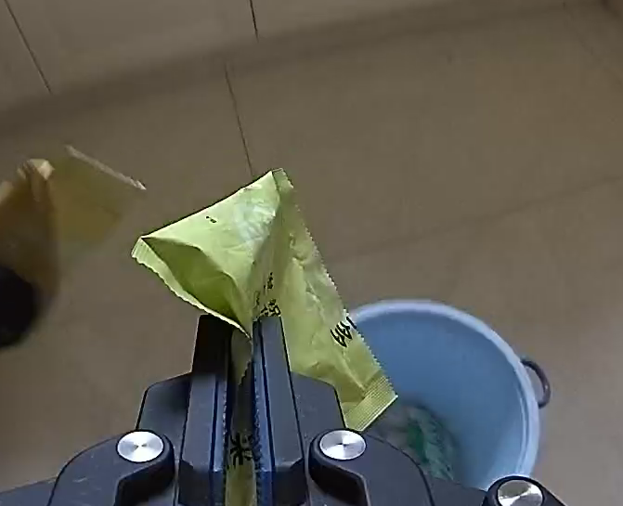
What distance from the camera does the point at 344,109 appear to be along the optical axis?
1068mm

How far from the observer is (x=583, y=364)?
0.772 metres

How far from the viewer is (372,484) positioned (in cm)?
8.0

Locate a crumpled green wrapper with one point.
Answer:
(256, 257)

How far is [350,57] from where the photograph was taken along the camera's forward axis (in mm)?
1143

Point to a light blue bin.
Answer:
(460, 387)

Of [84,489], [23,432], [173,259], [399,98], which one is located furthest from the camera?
[399,98]

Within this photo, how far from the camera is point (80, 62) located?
100.5 centimetres

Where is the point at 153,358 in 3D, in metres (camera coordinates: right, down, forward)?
(-0.230, 0.161, 0.824)

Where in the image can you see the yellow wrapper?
[52,220]

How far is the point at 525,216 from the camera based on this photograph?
914 millimetres

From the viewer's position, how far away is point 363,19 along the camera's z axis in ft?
3.647

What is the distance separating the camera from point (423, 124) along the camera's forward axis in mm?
1035

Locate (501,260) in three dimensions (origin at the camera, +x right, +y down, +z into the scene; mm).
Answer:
(301, 17, 875)

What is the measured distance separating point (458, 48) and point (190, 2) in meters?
0.568

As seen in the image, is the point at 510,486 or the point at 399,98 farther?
the point at 399,98

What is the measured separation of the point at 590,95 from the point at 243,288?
116.6 cm

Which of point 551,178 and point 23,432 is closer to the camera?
point 23,432

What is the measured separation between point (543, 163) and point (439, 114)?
0.720ft

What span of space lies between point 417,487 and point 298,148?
972mm
